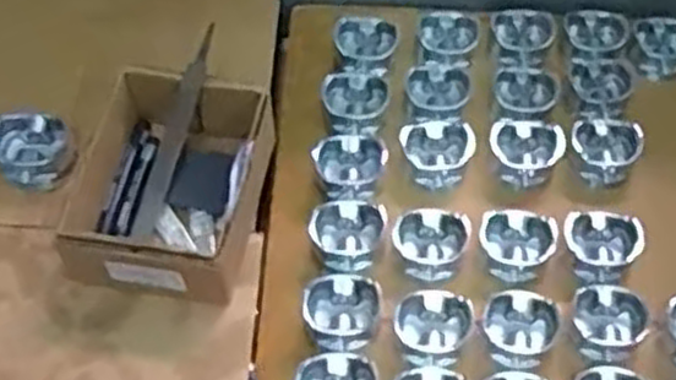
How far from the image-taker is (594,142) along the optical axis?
0.958m

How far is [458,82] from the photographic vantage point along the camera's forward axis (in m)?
1.009

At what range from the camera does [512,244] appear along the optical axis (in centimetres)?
92.3

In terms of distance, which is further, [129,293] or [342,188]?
[342,188]

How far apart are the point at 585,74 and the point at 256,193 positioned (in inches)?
16.02

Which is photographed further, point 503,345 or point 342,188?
point 342,188

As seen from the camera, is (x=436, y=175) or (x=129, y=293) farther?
(x=436, y=175)

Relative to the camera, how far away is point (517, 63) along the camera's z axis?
1021 mm

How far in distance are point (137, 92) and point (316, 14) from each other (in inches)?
12.35

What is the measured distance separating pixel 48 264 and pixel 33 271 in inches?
0.59

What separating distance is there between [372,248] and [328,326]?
0.093 meters

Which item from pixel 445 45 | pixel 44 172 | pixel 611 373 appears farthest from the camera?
pixel 445 45

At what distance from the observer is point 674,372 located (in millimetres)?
853

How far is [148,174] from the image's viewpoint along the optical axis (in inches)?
35.45

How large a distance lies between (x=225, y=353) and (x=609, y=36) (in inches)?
23.02

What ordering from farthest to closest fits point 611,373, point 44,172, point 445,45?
point 445,45 → point 44,172 → point 611,373

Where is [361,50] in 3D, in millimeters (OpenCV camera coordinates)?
(29, -165, 1044)

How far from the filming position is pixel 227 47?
1027 mm

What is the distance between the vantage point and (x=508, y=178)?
3.146 feet

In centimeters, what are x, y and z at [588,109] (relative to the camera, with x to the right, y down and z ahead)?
(28.5, -9.1, 98.5)

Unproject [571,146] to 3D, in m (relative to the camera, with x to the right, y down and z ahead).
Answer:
(0.258, -0.048, 0.962)

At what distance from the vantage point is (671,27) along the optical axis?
3.423ft

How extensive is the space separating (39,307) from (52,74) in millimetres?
326
